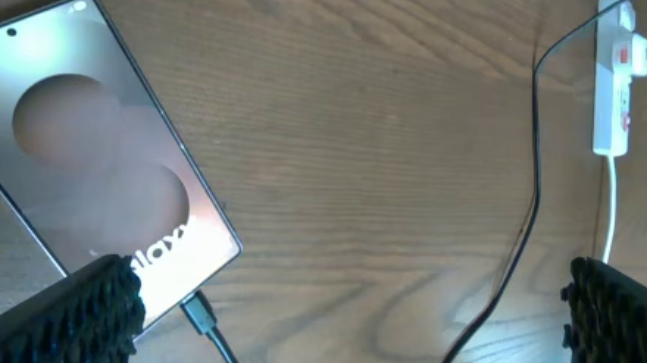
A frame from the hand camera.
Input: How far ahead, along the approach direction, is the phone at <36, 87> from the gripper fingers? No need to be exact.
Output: 5 in
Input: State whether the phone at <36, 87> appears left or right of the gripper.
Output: Left
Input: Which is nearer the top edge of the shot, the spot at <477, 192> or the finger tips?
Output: The spot at <477, 192>
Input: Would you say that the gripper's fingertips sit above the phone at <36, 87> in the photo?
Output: No
